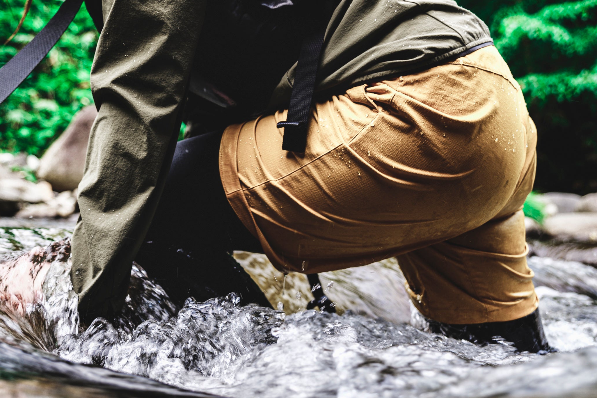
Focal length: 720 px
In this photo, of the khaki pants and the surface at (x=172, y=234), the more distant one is the surface at (x=172, y=234).
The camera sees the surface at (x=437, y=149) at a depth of 96.0 cm.
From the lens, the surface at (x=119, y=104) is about 97.4 cm away.
